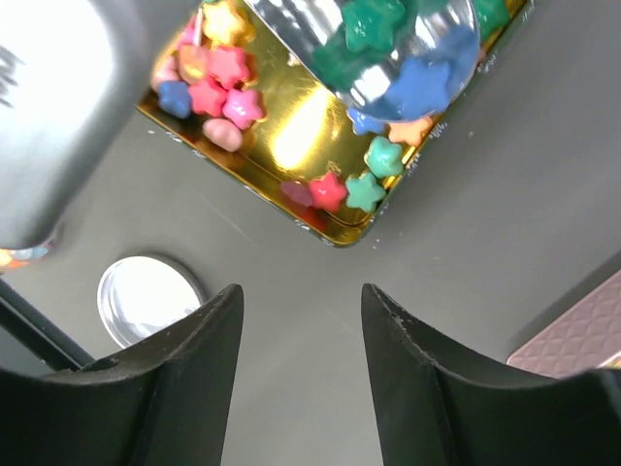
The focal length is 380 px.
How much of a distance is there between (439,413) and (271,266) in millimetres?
211

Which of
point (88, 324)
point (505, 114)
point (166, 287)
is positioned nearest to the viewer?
point (505, 114)

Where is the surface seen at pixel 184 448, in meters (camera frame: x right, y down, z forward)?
(-0.026, 0.044, 0.078)

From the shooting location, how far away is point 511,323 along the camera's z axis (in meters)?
0.243

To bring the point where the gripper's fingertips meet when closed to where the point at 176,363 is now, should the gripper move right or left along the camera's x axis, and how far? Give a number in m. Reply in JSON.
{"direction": "left", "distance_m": 0.022}

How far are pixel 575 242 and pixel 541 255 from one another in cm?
2.0

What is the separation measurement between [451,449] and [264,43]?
0.732 ft

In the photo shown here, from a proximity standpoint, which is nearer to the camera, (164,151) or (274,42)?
(274,42)

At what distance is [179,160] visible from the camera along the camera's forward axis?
0.258 metres

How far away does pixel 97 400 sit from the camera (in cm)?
4.6

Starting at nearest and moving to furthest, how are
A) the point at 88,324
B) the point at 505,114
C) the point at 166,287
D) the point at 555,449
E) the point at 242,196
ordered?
the point at 555,449 → the point at 505,114 → the point at 242,196 → the point at 166,287 → the point at 88,324

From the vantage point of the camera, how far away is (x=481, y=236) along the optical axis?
232 millimetres

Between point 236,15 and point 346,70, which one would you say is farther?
point 236,15

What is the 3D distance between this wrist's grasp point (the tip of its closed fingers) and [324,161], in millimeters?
107

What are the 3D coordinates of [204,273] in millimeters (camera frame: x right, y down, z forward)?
(-78, 27, 278)

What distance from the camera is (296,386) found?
290 mm

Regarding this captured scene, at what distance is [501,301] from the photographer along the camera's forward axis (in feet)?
0.789

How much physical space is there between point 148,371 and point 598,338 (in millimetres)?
229

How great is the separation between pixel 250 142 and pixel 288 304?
0.115 meters

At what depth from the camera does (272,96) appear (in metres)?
0.228

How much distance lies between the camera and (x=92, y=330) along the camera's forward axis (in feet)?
1.033

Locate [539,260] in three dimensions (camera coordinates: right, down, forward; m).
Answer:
(0.139, 0.015, 0.229)

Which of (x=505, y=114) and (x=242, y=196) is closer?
(x=505, y=114)

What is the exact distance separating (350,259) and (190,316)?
161mm

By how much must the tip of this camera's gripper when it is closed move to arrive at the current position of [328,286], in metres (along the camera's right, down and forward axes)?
(0.016, 0.015, 0.113)

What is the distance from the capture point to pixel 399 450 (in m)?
0.086

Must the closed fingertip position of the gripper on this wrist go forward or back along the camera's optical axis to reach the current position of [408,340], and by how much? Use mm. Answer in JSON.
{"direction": "back", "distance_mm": 62}
